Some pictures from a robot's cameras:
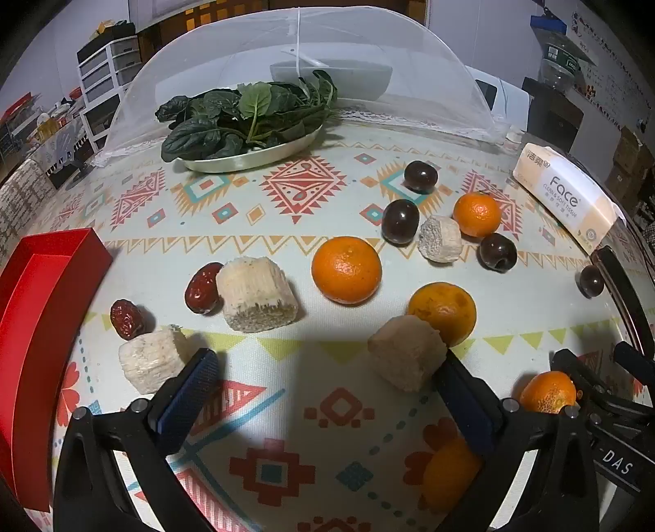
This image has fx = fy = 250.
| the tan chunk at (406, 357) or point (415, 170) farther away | point (415, 170) |
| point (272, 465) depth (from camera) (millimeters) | 86 |
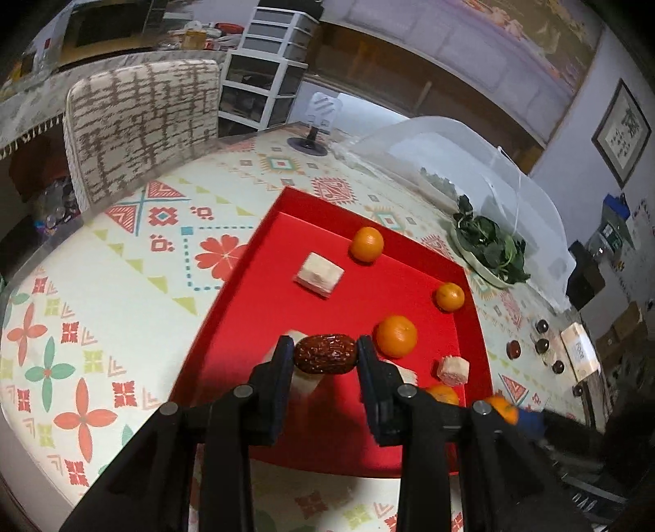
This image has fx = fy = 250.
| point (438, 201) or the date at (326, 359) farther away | point (438, 201) |
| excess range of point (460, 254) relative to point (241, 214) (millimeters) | 143 |
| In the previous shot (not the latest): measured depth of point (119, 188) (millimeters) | 225 |
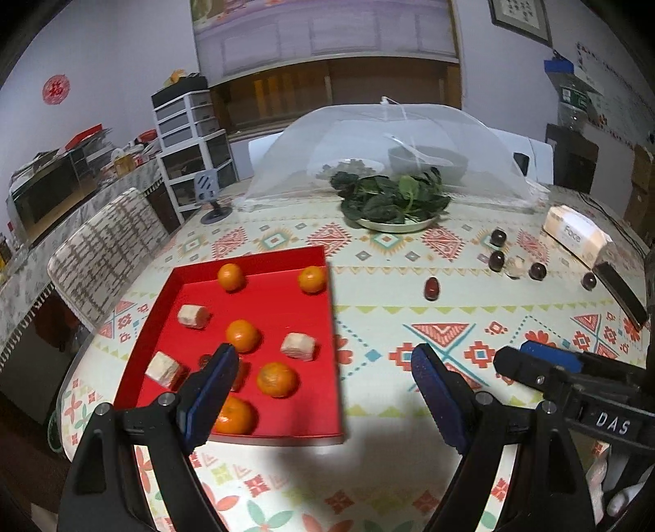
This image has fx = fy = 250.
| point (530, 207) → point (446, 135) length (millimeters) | 253 |
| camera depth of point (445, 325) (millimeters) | 251 |
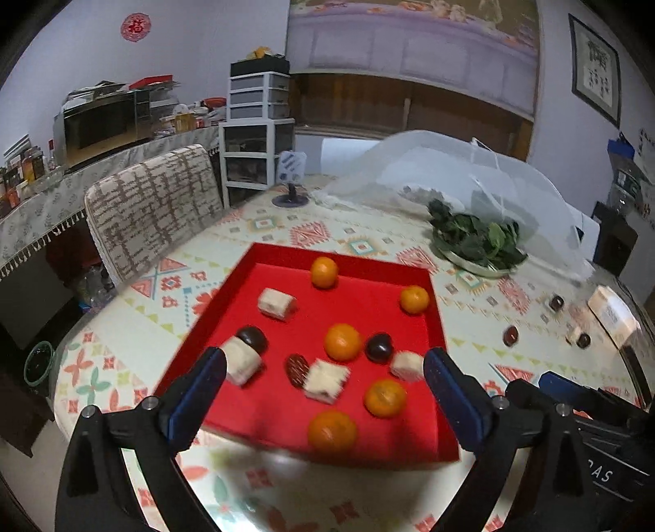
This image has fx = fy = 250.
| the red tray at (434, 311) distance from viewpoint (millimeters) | 256 |
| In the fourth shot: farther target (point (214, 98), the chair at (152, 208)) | point (214, 98) |
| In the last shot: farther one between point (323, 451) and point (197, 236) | point (197, 236) |
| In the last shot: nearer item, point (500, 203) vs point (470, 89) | point (500, 203) |
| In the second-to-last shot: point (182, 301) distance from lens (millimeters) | 327 |
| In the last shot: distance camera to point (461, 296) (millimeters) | 323 |
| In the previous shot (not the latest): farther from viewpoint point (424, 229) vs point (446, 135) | point (446, 135) |
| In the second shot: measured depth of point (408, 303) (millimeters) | 252 |
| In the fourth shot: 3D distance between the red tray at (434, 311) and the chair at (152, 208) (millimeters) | 615 |
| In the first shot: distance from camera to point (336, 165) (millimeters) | 222 |
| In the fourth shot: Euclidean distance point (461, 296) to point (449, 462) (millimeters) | 247 |
